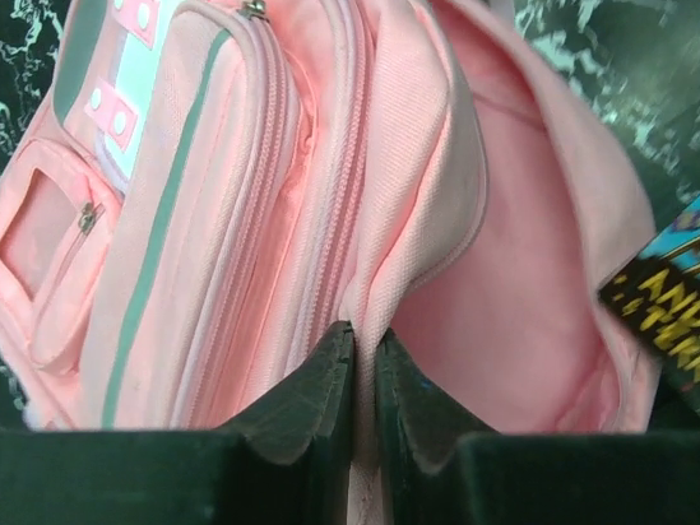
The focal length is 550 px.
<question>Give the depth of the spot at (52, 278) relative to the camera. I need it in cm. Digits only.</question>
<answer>30.4</answer>
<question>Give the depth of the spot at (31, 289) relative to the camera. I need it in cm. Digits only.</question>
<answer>32.3</answer>
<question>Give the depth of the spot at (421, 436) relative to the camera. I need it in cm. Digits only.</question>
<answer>7.4</answer>
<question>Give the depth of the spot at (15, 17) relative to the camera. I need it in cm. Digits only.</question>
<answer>51.0</answer>
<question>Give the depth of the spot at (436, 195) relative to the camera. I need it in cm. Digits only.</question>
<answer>14.0</answer>
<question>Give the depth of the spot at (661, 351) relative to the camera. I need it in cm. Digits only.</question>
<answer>22.3</answer>
